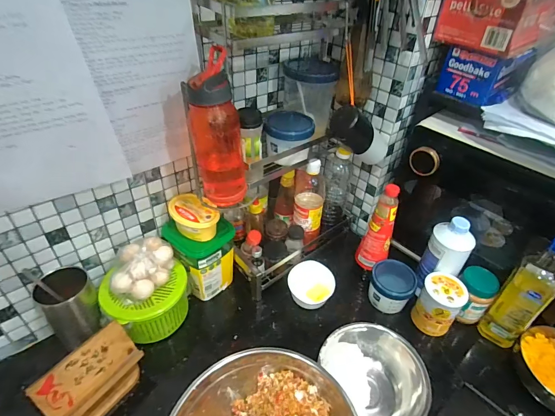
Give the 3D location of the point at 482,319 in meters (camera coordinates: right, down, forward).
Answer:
(0.461, 0.250, 0.732)

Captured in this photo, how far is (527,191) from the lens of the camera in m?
0.67

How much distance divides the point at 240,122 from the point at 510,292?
0.63 metres

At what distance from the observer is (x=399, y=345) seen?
2.044 ft

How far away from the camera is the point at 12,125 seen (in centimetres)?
46.5

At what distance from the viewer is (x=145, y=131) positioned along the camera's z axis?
581 mm

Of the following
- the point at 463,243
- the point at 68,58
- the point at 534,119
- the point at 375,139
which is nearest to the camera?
the point at 68,58

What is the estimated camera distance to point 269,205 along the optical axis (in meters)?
0.87

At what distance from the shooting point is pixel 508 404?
2.280ft

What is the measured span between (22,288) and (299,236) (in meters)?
0.53

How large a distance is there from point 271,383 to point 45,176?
0.49m

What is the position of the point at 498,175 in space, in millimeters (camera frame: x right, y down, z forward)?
(498, -74, 717)

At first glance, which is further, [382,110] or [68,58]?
[382,110]

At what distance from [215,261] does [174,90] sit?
0.35 m

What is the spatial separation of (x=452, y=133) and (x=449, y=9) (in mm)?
241

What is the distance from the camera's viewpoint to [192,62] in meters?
0.57

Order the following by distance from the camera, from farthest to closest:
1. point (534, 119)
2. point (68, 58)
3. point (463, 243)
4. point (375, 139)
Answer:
point (375, 139) > point (463, 243) > point (534, 119) > point (68, 58)

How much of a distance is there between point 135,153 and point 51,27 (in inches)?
8.37

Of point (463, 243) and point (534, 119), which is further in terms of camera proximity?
point (463, 243)

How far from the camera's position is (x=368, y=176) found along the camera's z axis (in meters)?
0.85

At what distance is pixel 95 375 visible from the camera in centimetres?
58.6

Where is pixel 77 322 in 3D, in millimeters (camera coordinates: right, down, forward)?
(-371, 212, 656)

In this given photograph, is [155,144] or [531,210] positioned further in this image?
[531,210]
